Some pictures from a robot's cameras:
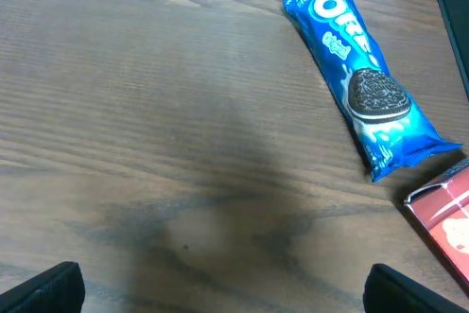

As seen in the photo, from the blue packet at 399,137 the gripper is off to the left.
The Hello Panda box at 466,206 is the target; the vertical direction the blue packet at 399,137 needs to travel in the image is down.
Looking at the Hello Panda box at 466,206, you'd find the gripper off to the left in this shot.
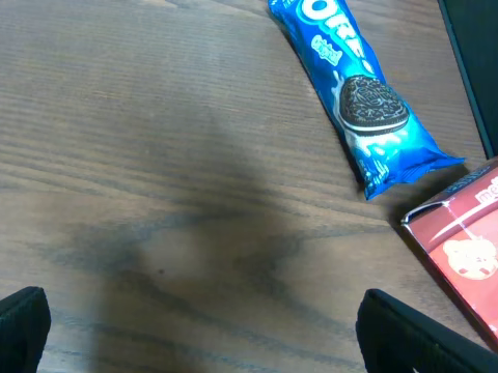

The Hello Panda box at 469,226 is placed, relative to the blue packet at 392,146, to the right in this shot.
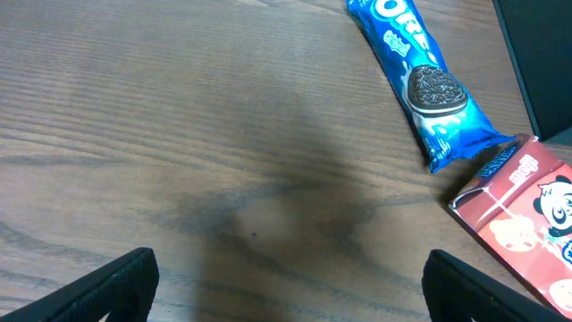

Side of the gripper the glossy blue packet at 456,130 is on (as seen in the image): right
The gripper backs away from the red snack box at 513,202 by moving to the left.
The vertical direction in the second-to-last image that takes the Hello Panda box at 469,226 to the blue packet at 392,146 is up.
